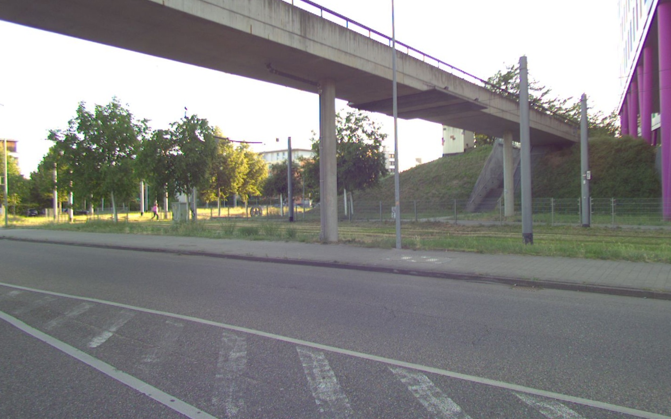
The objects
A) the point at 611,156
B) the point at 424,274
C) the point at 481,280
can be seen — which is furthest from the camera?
the point at 611,156

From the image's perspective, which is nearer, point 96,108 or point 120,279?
point 120,279

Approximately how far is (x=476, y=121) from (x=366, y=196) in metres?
19.2

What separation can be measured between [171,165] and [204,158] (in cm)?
201

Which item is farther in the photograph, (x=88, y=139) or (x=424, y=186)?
(x=424, y=186)

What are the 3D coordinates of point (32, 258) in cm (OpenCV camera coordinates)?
(-906, 142, 1410)

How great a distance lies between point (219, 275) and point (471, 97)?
1703cm

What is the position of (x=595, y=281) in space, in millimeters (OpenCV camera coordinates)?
(4760, 1270, 8529)

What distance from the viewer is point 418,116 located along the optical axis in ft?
81.0

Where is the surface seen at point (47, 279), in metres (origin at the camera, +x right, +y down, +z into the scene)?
(-5.96, 1.42, 9.78)

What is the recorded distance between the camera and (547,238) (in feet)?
61.7

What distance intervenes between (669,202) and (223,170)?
43.3m

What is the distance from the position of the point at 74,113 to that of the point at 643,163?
3776cm

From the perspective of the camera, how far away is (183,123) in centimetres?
2370

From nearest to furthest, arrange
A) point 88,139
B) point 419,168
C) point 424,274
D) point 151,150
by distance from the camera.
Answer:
1. point 424,274
2. point 151,150
3. point 88,139
4. point 419,168

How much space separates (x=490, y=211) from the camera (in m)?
37.7

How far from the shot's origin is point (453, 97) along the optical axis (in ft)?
66.5

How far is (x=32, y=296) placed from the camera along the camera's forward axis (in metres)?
7.86

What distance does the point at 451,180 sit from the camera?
41979 mm

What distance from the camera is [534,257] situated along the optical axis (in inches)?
462

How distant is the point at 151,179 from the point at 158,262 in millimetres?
11414

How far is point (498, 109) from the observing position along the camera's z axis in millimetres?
25633

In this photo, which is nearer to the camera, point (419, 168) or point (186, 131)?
point (186, 131)
